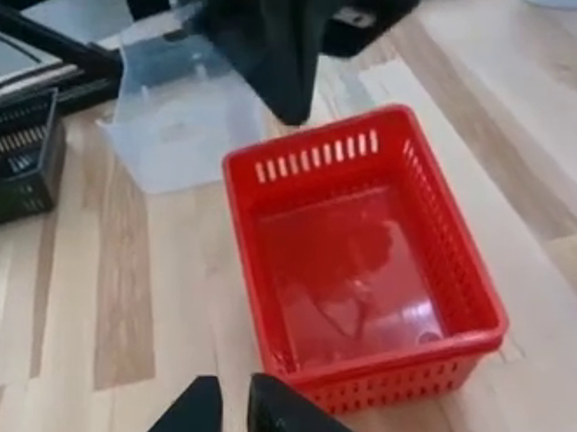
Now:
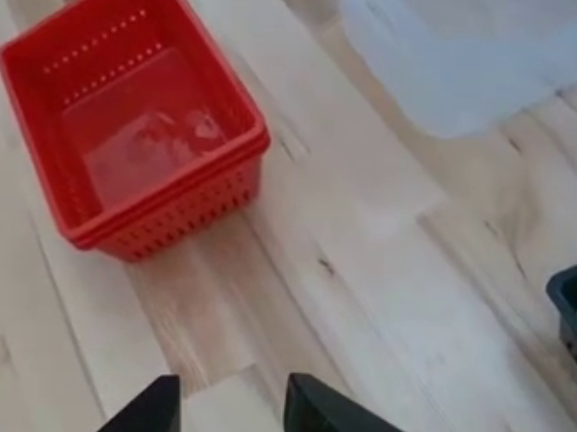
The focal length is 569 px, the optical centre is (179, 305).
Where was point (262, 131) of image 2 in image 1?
[501, 333]
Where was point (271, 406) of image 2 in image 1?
out of view
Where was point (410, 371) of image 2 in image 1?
out of view
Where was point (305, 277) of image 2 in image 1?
out of view
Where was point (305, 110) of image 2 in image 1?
[526, 316]
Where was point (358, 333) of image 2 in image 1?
out of view
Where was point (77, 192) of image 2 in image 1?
[277, 334]
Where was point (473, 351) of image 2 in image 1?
out of view
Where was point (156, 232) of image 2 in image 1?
[350, 396]
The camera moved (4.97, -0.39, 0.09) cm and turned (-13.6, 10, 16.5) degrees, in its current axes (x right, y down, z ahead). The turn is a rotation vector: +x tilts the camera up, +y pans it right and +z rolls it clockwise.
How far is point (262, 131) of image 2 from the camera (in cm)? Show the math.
Same point in image 1: (501, 333)
Lens distortion: small
Corrected for the turn = (501, 333) rotated by (13.6, -10, -16.5) degrees = (366, 126)
Disparity in x = 366 - 262 = 104 px
Pixels from centre = 366 - 179 = 187 px
Depth = (focal length * move right - pixels from centre * move ahead) / disparity = (569 * 4.97 - 187 * 0.09) / 104 = (2827.93 - 16.83) / 104 = 2811.1 / 104 = 27.0 cm
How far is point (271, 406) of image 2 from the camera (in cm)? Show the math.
Same point in image 1: out of view, so can't triangulate
Depth by eye: about 29.1 cm
